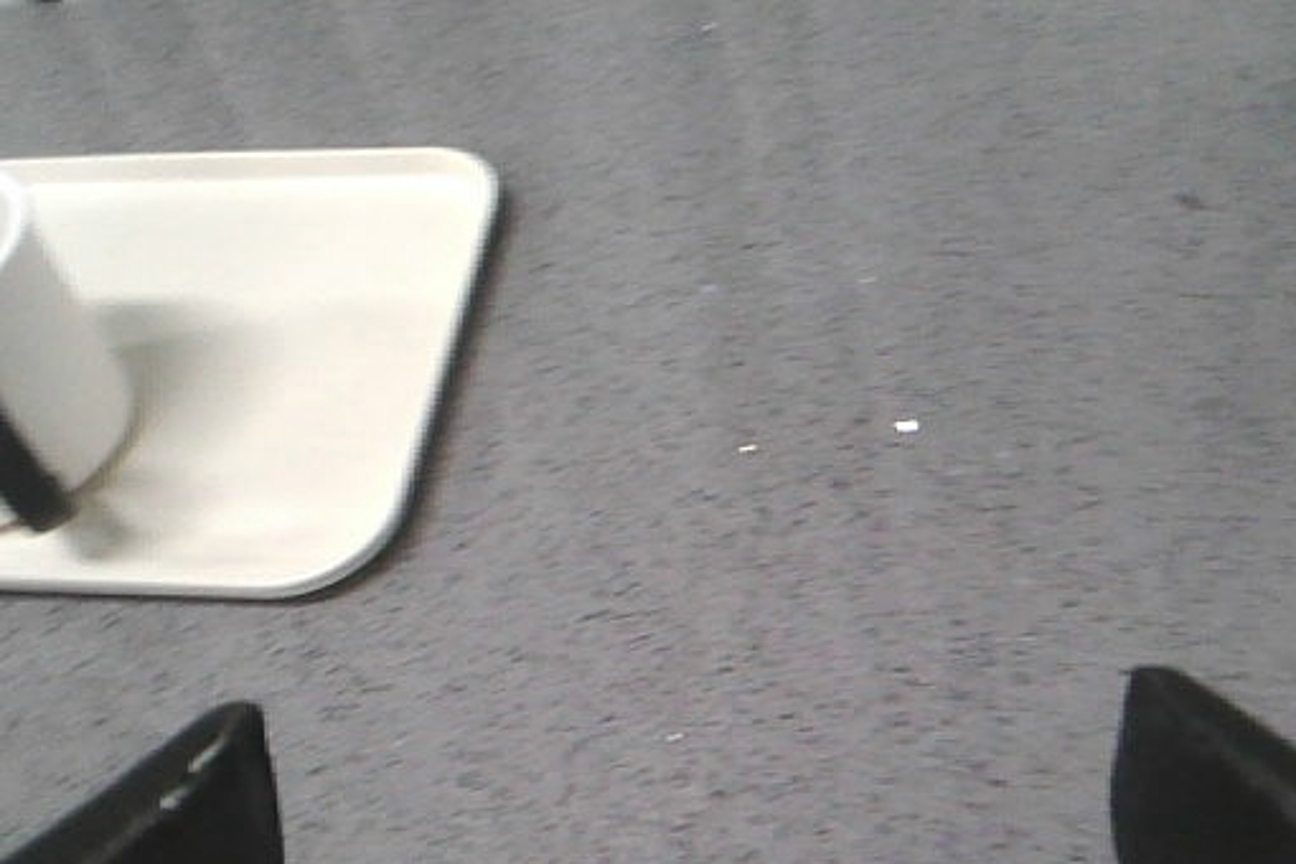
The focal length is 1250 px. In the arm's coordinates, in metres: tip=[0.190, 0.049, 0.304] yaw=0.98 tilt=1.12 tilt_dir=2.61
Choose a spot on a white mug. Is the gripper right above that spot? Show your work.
White mug: at (6, 392)
Going straight down, the gripper lands: below the picture
Gap right in the picture ≈ -0.229 m
Gap up in the picture ≈ 0.216 m
Picture right, in the arm's axes = (cos(yaw), sin(yaw)) = (cos(0.98), sin(0.98)) = (0.557, 0.830)
Picture up, in the arm's axes = (-sin(yaw), cos(yaw)) = (-0.830, 0.557)
Move = gap right × picture right + gap up × picture up = -0.229 × (0.557, 0.830) + 0.216 × (-0.830, 0.557) = (-0.307, -0.070) m
Goal = tip + move = (0.190, 0.049) + (-0.307, -0.070) = (-0.117, -0.021) m
Length of the move = √((-0.307)² + (-0.070)²) = 0.315 m
Lined up (within 0.02 m)? 0.315 ≥ 0.02, so no
